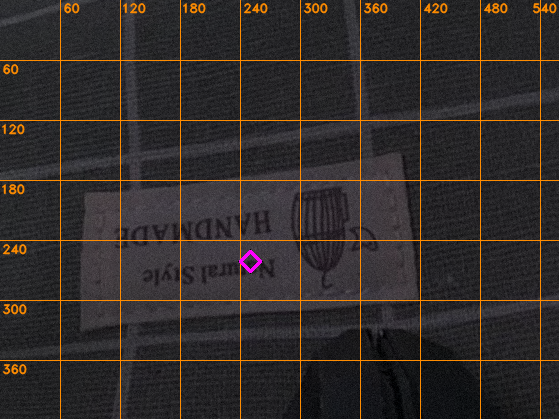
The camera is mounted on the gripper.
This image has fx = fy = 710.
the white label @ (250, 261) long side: 5.3 centimetres
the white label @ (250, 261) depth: 10.9 centimetres
